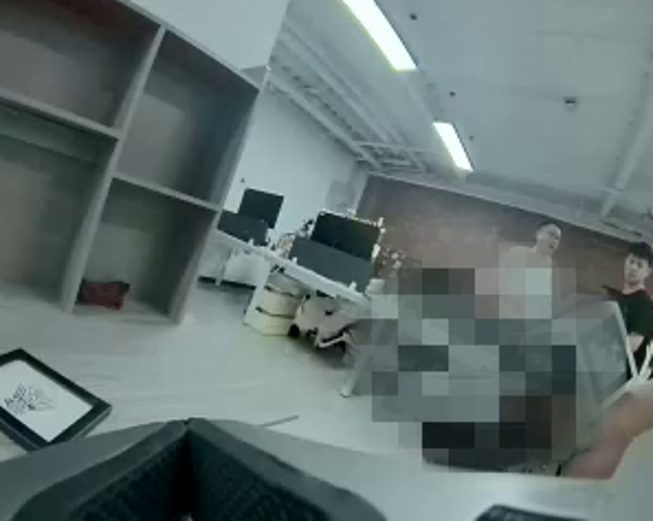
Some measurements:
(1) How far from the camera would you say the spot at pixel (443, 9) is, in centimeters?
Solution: About 228.9 centimeters.
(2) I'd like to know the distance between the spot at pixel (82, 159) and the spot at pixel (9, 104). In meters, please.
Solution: 0.182 meters or so.
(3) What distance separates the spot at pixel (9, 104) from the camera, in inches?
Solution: 13.1 inches from the camera.
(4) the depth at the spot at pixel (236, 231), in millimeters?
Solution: Maybe 3578 millimeters.
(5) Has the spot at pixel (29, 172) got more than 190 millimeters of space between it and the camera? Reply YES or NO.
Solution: YES
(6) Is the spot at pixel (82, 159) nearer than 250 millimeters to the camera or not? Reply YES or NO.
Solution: NO
